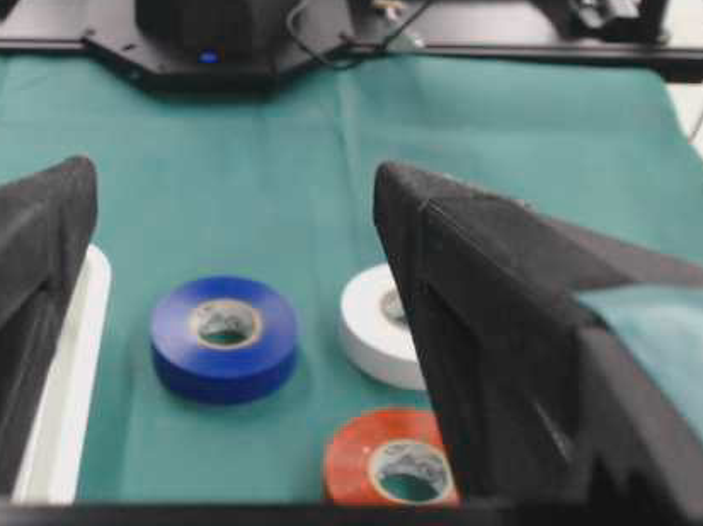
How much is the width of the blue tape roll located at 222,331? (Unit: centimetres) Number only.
7.1
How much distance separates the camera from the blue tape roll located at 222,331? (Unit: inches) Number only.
21.6
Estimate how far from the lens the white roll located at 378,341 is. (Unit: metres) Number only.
0.528
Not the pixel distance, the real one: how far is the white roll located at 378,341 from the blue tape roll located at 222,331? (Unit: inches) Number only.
3.1
